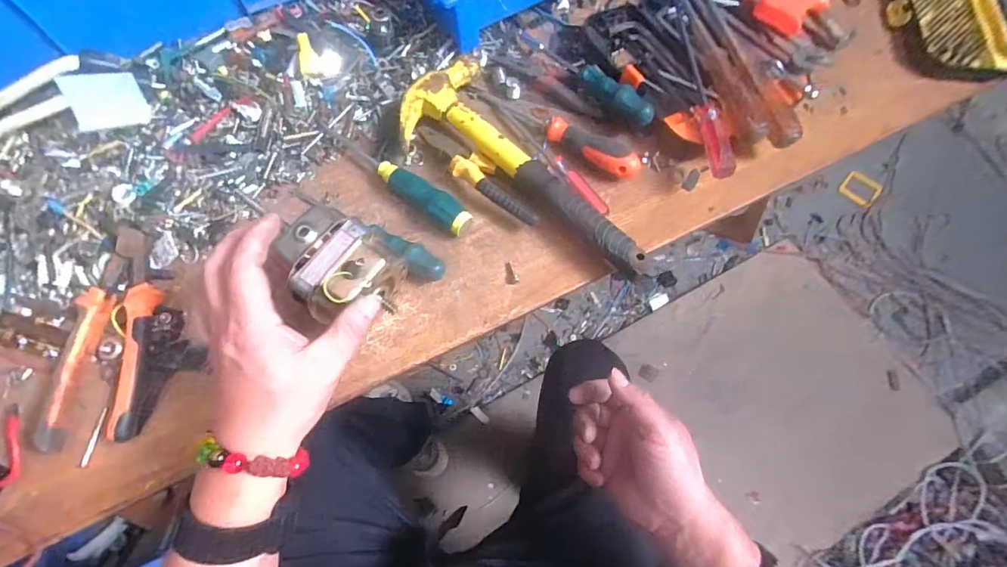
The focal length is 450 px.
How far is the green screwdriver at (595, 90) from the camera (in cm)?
49.3
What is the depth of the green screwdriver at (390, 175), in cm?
45.1
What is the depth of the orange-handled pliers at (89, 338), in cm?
38.5
